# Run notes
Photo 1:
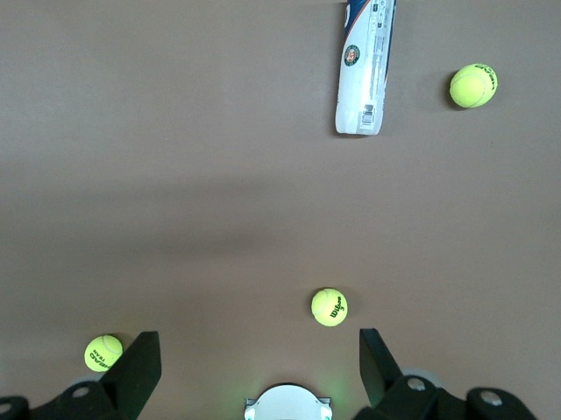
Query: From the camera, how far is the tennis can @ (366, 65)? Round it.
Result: 51 centimeters
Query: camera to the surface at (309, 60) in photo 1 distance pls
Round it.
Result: 57 centimeters
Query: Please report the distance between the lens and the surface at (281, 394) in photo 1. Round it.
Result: 70 centimeters
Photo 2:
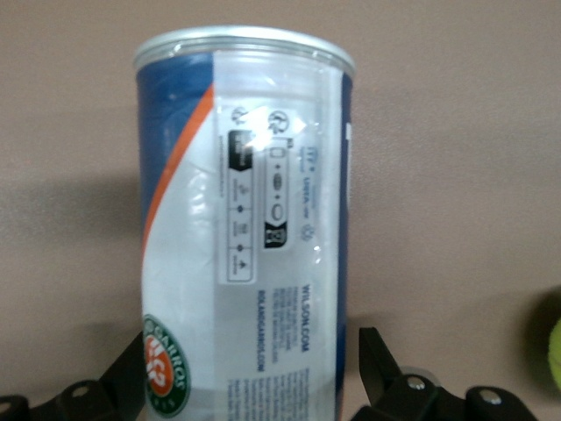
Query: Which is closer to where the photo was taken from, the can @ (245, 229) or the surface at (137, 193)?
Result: The can @ (245, 229)
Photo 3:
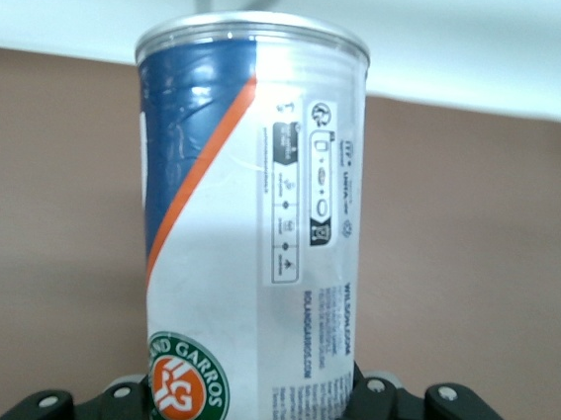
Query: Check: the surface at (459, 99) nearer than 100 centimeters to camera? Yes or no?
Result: Yes
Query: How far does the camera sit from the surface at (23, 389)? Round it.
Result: 35 centimeters
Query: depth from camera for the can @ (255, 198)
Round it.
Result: 10 centimeters
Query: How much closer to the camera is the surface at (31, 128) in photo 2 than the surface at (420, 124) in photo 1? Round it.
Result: 44 centimeters
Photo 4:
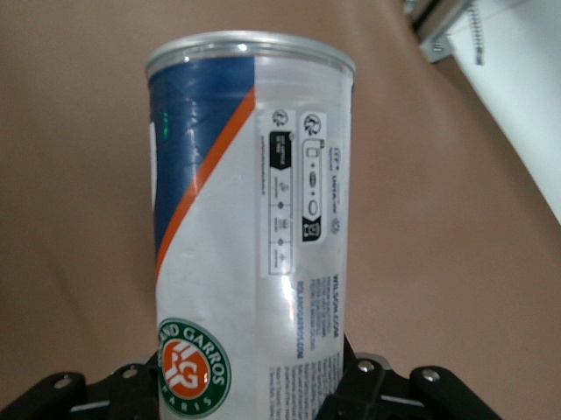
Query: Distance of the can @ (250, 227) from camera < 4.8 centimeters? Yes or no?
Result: No
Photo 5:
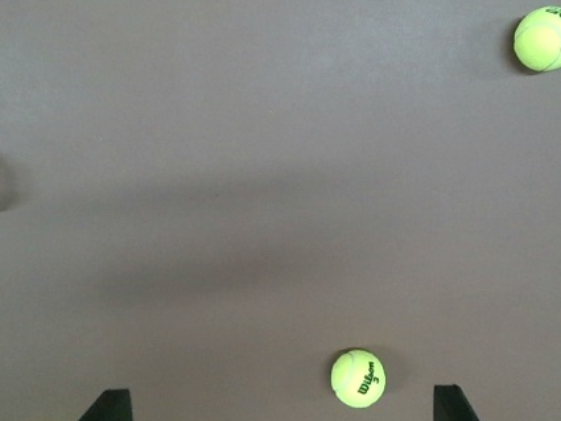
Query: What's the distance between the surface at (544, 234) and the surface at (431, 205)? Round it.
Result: 15 centimeters
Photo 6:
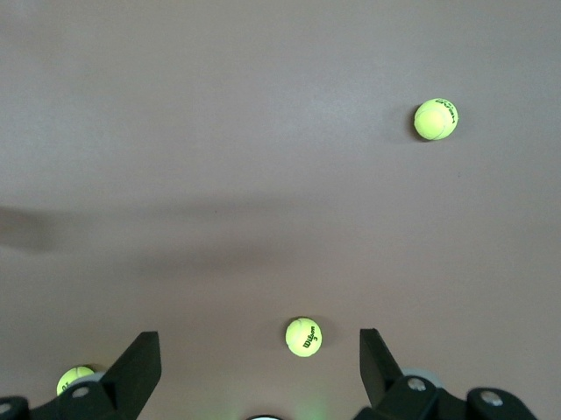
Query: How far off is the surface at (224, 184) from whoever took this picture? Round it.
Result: 62 centimeters
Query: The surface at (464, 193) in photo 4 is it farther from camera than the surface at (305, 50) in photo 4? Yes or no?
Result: Yes
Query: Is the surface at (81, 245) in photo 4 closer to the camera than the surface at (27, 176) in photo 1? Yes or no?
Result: Yes
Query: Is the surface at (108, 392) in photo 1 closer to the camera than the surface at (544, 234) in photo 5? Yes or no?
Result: Yes
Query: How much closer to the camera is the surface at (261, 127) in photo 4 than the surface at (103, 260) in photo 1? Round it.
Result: 57 centimeters
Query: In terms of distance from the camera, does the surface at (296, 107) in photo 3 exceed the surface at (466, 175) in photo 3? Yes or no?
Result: No
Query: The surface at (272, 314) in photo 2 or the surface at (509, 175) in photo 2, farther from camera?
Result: The surface at (509, 175) in photo 2
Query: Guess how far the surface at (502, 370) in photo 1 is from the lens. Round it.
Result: 71 centimeters
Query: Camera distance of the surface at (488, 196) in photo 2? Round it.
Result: 17 centimeters
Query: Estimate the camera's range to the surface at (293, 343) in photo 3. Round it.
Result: 10 centimeters
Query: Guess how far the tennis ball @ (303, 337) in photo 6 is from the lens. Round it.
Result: 62 centimeters
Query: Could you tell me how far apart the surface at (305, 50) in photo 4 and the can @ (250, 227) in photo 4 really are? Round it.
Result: 5 centimeters
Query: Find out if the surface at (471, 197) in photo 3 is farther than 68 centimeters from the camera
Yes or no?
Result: No
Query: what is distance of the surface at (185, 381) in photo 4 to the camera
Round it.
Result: 10 centimeters
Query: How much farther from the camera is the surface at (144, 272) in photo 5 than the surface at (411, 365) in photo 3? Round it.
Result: 29 centimeters
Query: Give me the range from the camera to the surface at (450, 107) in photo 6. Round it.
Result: 54 centimeters
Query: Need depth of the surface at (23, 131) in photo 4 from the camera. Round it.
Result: 34 centimeters
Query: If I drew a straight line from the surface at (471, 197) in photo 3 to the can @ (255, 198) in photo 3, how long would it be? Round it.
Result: 37 centimeters
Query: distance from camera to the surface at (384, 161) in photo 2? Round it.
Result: 16 centimeters
